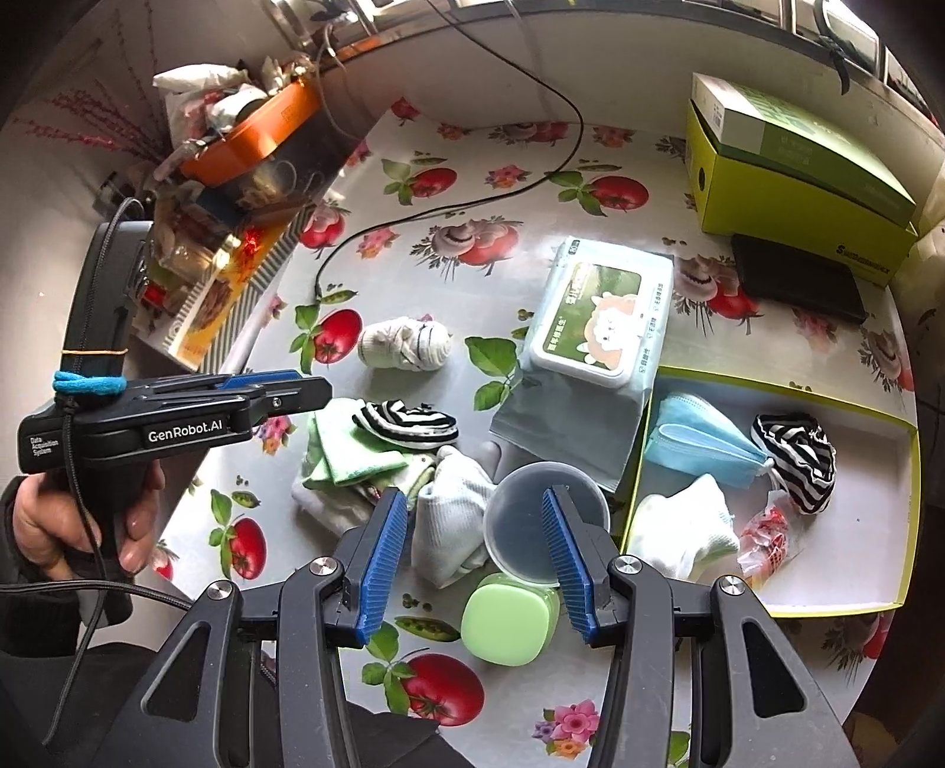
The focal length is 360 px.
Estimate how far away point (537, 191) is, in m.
0.369
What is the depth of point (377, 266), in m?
0.393
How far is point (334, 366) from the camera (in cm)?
35.6
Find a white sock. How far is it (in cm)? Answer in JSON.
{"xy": [447, 547], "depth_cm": 21.7}
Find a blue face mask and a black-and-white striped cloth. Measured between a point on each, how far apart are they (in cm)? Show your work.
Blue face mask: at (694, 438), depth: about 20.2 cm
Black-and-white striped cloth: at (424, 428), depth: about 25.8 cm
Difference across the image: about 17.7 cm
Depth difference = 25.8 - 20.2 = 5.6 cm
Distance = sqrt(difference across the image^2 + depth difference^2) = sqrt(17.7^2 + 5.6^2) = 18.6 cm
